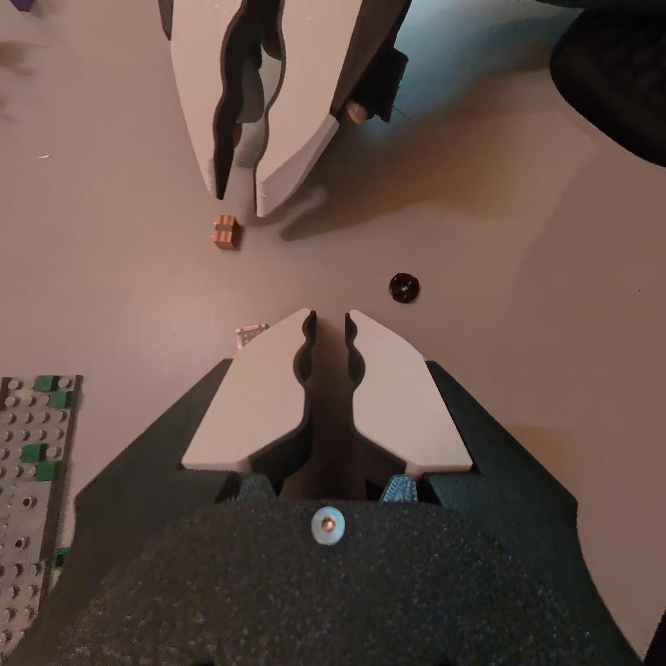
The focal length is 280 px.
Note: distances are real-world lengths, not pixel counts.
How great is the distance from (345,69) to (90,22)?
0.230 meters

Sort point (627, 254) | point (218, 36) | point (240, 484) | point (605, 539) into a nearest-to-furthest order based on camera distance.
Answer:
point (240, 484)
point (218, 36)
point (605, 539)
point (627, 254)

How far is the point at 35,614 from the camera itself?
119mm

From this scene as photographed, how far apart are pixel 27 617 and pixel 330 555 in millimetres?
168

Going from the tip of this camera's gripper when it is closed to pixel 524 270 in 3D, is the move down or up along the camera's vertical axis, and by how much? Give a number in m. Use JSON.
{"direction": "up", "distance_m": 0.026}

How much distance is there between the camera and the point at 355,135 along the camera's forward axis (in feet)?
0.573

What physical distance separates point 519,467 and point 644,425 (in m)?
0.134

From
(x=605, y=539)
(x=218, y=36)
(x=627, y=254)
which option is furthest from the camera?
(x=627, y=254)

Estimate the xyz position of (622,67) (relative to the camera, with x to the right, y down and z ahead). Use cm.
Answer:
(16.9, -15.5, 16.3)

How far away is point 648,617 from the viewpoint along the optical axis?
12.0 cm

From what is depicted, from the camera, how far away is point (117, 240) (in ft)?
0.526

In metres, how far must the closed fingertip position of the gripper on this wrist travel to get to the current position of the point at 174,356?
0.084

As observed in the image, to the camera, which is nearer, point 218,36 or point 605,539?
point 218,36

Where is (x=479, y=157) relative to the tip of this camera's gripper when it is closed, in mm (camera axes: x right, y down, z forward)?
(91, -98, 27)

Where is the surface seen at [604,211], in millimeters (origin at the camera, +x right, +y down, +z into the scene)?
(158, -71, 162)

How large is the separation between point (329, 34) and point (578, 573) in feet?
0.533

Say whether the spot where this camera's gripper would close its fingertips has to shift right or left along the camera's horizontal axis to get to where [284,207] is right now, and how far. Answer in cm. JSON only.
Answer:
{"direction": "left", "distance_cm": 2.7}

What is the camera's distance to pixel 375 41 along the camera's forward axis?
99 mm

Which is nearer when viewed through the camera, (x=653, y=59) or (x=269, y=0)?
(x=269, y=0)

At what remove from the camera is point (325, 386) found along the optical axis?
0.142m

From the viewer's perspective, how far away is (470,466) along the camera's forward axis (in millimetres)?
63

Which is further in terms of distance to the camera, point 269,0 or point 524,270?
point 524,270

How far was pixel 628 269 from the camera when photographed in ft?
0.507

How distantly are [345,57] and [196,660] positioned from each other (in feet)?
0.522

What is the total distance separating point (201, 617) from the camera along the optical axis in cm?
3.9

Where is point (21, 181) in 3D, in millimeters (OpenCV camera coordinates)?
(-188, -91, 168)

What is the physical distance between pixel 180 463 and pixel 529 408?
153 mm
